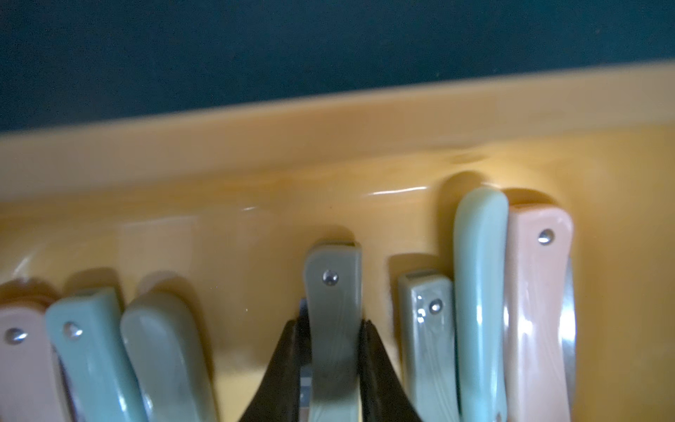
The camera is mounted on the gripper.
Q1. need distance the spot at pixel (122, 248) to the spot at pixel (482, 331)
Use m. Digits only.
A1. 0.132

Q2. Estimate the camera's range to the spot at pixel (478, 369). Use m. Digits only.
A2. 0.085

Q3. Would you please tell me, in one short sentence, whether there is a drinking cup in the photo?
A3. No, there is no drinking cup in the photo.

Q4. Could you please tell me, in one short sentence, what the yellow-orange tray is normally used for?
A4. It is normally used for holding and organising small items.

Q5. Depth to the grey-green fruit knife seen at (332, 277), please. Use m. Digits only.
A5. 0.081

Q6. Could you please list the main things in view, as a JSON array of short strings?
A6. ["yellow-orange tray", "pink handles", "light blue-green handles", "grey-green handles", "black gripper fingers", "dark blue-green surface"]

